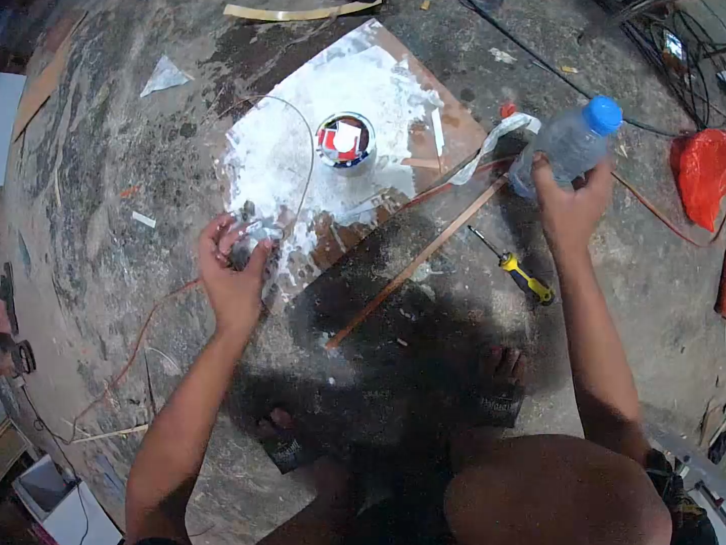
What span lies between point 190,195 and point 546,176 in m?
0.515

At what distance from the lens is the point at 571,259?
286mm

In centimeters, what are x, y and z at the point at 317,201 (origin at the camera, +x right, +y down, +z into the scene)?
(-6.5, -10.0, 43.0)

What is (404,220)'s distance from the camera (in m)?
0.432

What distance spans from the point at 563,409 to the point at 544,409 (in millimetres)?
46

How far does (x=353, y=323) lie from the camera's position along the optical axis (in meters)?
0.464

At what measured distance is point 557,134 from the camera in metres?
0.229

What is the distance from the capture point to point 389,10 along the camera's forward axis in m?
0.376

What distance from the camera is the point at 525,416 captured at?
1.577 ft

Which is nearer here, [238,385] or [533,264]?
[533,264]

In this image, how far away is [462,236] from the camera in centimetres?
43.2

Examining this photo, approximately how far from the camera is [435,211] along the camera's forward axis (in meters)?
0.427

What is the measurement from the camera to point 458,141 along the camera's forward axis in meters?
0.399

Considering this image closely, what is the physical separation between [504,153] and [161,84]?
2.096 ft

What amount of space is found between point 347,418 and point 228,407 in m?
0.230

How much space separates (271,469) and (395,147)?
634 mm

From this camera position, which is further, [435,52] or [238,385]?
[238,385]

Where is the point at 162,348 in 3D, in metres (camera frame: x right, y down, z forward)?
(-0.398, 0.143, 0.502)

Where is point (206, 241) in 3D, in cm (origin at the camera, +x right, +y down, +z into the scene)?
(-18.8, -3.7, 33.6)

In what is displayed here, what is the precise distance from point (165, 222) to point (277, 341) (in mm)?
291

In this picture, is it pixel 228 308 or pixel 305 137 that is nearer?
pixel 228 308
